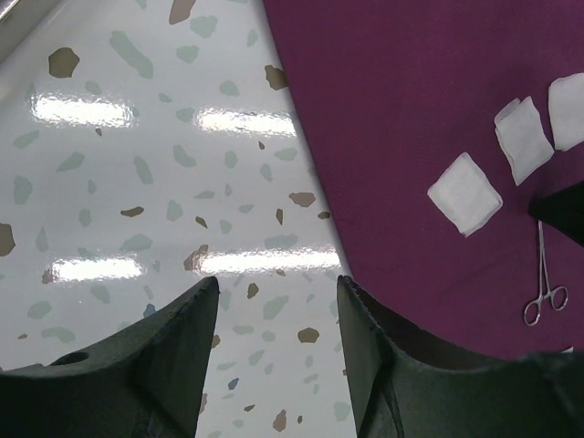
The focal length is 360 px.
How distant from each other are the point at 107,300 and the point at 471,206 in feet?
1.003

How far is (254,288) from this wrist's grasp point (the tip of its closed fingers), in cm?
13.0

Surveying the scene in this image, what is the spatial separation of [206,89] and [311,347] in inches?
8.48

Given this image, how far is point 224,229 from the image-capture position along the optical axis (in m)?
0.257

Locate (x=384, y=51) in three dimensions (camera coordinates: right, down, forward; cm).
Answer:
(6.6, -12.9, 26.7)

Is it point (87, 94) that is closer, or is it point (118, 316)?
point (87, 94)

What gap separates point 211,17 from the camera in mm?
228

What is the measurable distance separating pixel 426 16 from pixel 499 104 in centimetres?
10.3

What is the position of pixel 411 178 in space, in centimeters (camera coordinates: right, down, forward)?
(9.5, -3.6, 29.6)

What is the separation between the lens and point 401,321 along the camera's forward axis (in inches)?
3.82

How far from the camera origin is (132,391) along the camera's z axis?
67 millimetres

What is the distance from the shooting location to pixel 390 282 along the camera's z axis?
0.307m

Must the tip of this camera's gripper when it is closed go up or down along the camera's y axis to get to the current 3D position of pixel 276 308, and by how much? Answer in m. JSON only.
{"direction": "down", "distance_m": 0.044}

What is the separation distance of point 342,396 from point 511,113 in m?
0.296

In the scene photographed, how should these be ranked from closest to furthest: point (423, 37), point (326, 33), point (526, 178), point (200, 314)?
1. point (200, 314)
2. point (326, 33)
3. point (423, 37)
4. point (526, 178)

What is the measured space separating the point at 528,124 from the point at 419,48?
13.6 centimetres

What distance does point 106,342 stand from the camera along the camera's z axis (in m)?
0.083

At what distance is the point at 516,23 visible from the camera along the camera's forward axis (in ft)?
0.984

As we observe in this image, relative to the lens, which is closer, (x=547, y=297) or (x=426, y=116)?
(x=426, y=116)

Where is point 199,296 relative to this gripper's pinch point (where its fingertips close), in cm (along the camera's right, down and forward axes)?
(-2.5, 0.0, -3.0)

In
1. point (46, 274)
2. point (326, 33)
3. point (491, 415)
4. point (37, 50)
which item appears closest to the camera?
point (491, 415)

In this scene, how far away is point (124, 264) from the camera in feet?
0.784

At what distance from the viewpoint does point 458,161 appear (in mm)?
308

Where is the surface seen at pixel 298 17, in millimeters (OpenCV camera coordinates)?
(1, -141, 243)

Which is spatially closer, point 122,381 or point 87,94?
point 122,381

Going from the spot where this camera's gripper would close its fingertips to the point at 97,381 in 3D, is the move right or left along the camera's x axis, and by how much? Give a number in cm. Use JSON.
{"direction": "left", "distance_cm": 2.3}

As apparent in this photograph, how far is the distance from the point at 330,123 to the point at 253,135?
59mm
